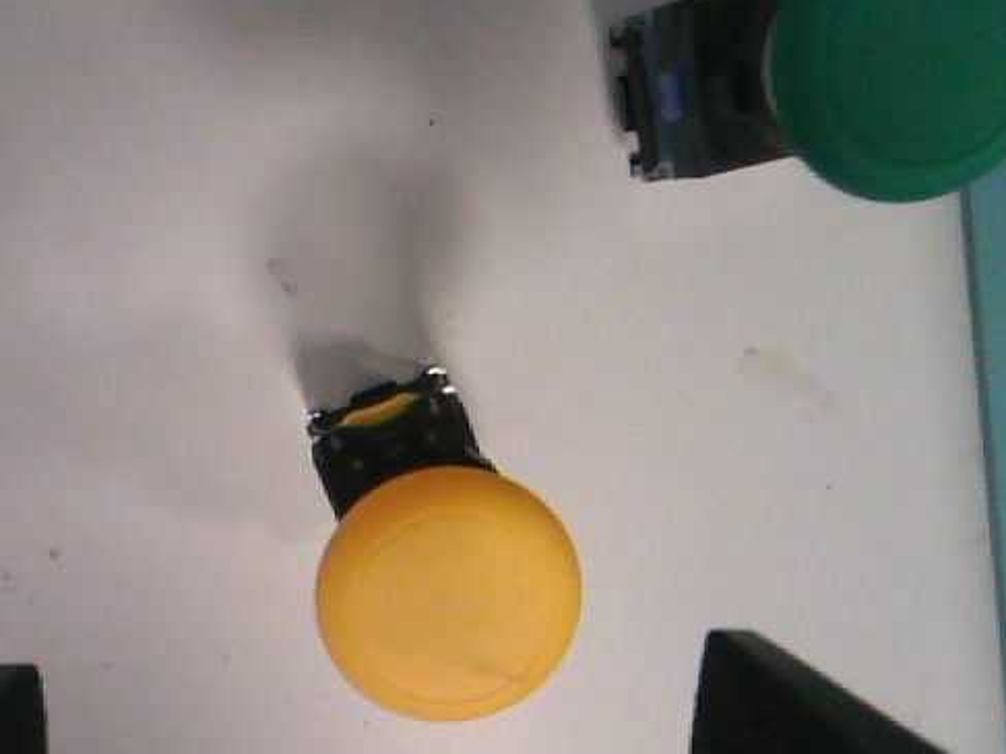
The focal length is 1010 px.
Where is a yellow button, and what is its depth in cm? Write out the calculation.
Pixel: (449, 573)
Edges: (317, 593), (579, 593)
Apparent size = 579 − 317 = 262 px
Physical size ≈ 3.7 cm
Distance = focal length × physical size ÷ apparent size = 1010 × 3.7 ÷ 262 = 14.3 cm
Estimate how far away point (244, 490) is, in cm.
21.4
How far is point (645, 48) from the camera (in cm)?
17.9
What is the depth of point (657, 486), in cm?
22.4
